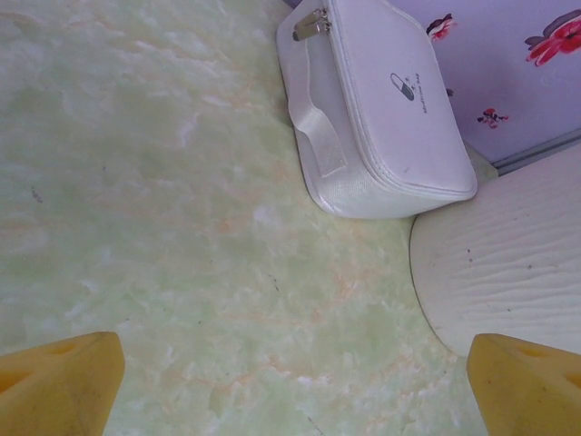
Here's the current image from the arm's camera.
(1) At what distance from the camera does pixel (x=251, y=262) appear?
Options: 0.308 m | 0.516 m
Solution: 0.308 m
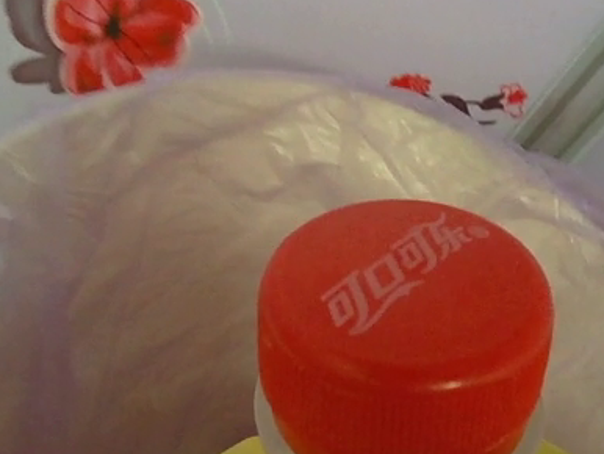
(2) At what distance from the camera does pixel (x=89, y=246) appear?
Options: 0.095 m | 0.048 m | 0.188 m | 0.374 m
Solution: 0.188 m
